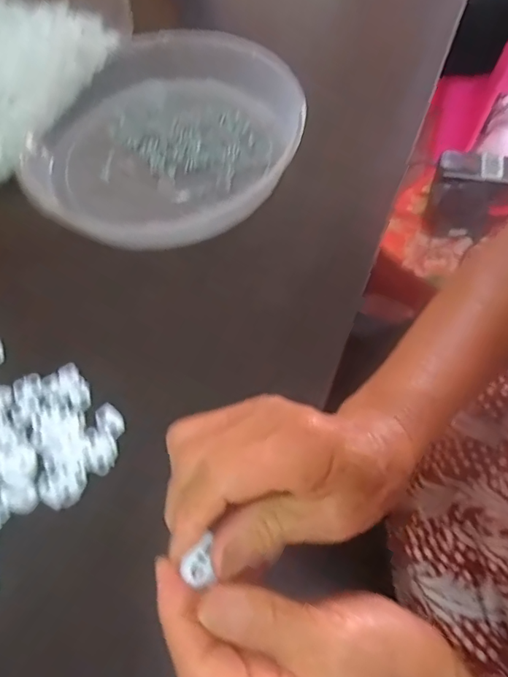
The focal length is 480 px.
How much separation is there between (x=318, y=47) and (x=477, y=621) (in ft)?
2.089

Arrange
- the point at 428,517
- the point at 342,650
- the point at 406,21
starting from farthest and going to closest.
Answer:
the point at 406,21 → the point at 428,517 → the point at 342,650

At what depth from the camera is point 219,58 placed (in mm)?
449

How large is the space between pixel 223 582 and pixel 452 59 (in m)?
1.034

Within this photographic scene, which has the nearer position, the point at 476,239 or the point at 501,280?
the point at 501,280

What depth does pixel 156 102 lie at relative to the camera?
452mm

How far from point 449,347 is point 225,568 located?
0.551ft

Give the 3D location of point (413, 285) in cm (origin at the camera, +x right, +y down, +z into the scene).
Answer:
(24.5, -8.2, 73.4)

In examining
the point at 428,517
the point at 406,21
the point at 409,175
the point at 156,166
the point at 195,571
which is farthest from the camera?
the point at 409,175

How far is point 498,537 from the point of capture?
280mm

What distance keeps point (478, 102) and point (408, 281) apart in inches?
20.52

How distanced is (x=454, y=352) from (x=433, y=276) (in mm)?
498

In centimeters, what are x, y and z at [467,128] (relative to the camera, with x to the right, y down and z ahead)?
(46.7, -45.8, 104.7)

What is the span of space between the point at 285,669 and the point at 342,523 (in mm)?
59

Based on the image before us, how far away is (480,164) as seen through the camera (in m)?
0.740

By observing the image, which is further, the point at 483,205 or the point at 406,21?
the point at 483,205

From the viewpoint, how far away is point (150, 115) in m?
0.448

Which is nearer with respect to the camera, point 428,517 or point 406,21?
point 428,517

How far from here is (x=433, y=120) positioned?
1058mm

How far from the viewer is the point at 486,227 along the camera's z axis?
739mm

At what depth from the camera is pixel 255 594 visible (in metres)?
0.205

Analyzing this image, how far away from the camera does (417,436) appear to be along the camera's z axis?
0.804ft

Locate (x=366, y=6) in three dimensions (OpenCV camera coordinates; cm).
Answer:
(13.5, -39.6, 57.5)
